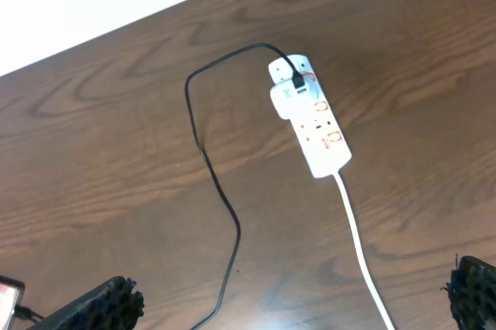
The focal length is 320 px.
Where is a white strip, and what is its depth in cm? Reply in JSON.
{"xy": [336, 175], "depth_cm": 49.1}
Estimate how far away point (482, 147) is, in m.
0.479
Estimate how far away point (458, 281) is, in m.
0.093
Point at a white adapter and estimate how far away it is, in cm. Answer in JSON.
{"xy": [301, 103], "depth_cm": 47.3}
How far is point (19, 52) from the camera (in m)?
0.588
